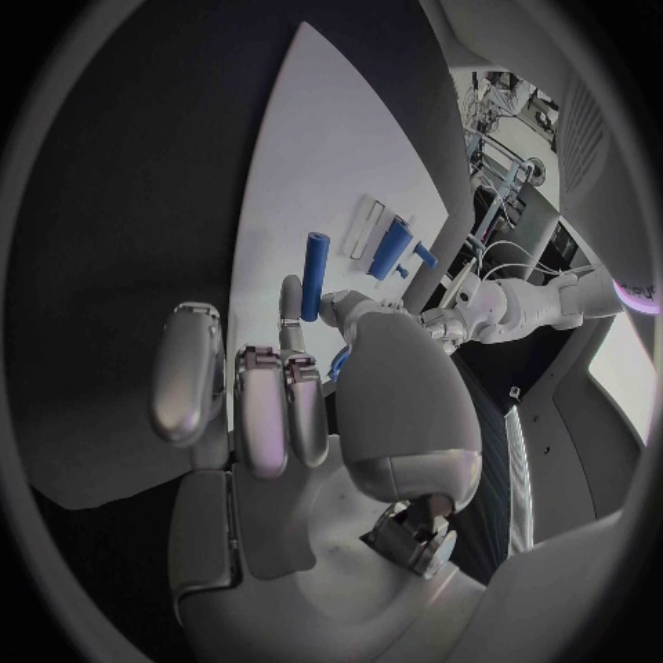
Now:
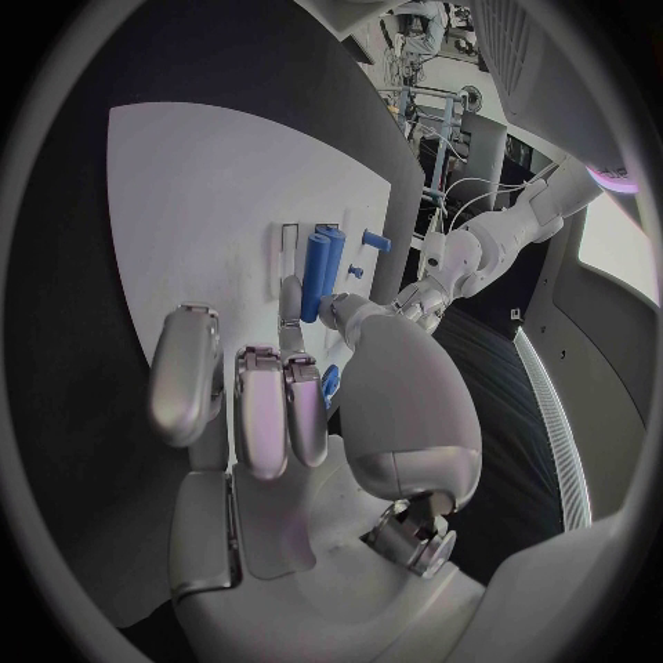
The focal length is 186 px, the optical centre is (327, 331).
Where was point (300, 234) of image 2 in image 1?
[383, 215]
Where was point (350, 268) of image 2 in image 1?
[398, 266]
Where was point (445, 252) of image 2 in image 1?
[477, 293]
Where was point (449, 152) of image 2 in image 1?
[501, 212]
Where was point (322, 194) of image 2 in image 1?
[402, 192]
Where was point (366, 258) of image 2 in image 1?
[412, 265]
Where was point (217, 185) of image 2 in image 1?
[344, 137]
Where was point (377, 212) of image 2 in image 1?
[432, 232]
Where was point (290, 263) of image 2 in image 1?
[367, 233]
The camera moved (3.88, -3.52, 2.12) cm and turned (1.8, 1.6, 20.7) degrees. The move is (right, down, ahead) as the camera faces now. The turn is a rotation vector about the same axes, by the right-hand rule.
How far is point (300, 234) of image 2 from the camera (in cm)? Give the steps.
Same point in image 1: (383, 215)
Lens distortion: too large to triangulate
Depth by eye ~ 15.6 cm
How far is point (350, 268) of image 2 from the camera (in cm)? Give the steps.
Same point in image 1: (398, 266)
Lens distortion: too large to triangulate
Depth by eye ~ 26.8 cm
